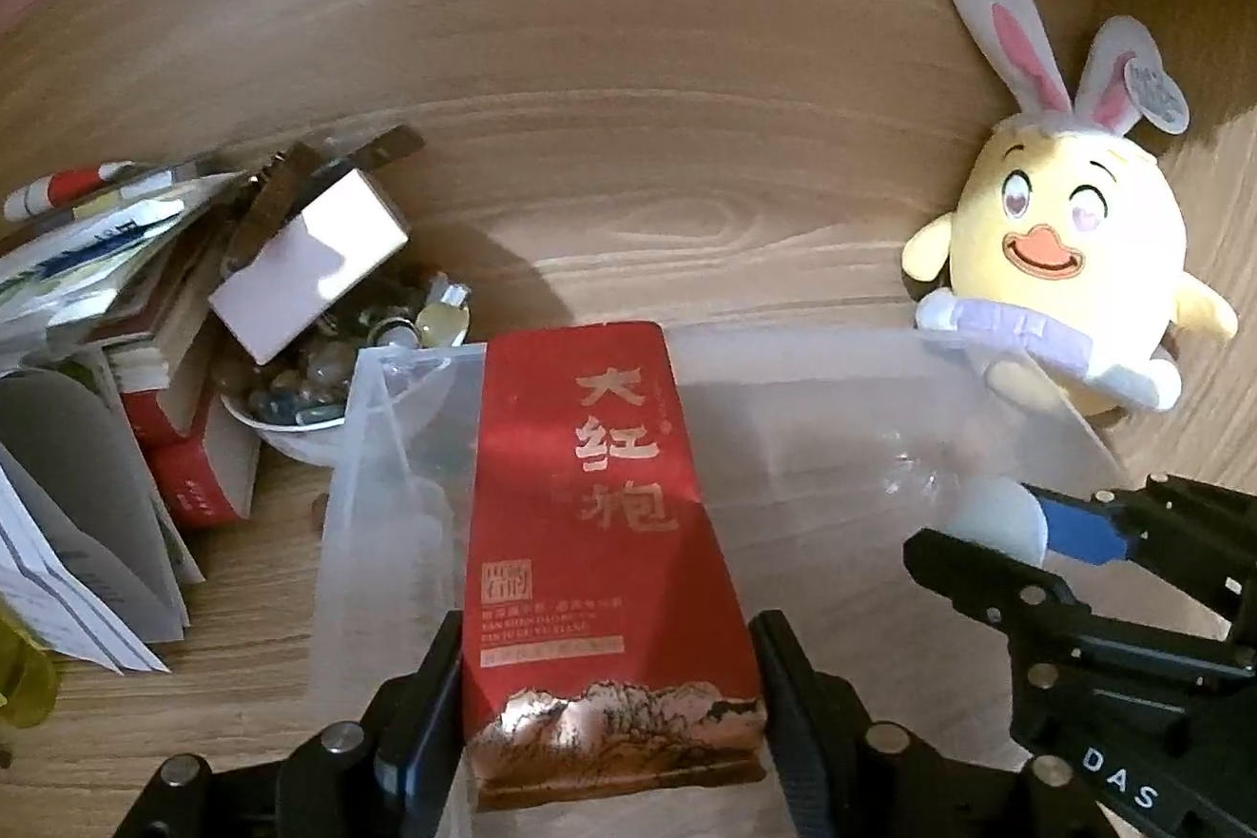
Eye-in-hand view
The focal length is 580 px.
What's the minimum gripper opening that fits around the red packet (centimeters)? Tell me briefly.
5 cm or so.
